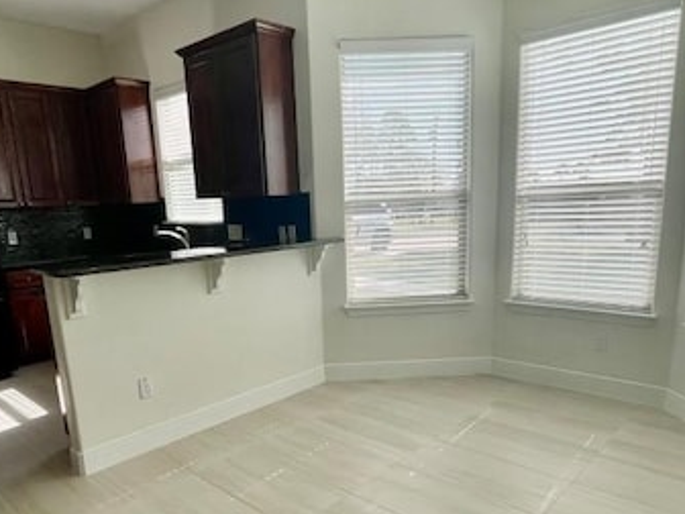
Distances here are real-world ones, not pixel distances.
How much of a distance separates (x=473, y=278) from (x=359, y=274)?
0.83 m

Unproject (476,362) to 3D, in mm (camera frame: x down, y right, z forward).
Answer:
(817, 999, 3843)

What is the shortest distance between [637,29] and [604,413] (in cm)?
222

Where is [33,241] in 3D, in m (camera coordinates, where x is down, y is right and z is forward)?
(-0.11, -2.92, 4.82)

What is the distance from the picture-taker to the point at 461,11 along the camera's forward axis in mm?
3591

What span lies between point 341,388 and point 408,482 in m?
1.32

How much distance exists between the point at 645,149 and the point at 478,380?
70.6 inches

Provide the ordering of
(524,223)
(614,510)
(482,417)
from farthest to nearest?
(524,223) > (482,417) > (614,510)

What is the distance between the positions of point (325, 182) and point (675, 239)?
2165mm

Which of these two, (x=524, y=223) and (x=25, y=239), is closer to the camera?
(x=524, y=223)

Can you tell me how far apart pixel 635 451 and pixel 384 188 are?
2211 mm

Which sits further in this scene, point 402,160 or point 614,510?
point 402,160

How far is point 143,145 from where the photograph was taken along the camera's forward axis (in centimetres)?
487

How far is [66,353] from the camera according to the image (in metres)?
2.43

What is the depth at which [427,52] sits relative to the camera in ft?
11.8

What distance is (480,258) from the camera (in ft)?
12.4

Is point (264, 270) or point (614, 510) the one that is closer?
point (614, 510)

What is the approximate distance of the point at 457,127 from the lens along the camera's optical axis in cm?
369

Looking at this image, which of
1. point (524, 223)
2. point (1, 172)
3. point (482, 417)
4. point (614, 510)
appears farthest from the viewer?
point (1, 172)

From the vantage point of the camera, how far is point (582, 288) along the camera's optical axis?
3.43 m

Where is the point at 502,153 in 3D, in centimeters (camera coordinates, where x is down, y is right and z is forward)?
(-67, 108, 367)

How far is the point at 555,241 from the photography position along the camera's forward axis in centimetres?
353

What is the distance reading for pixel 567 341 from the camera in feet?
11.4
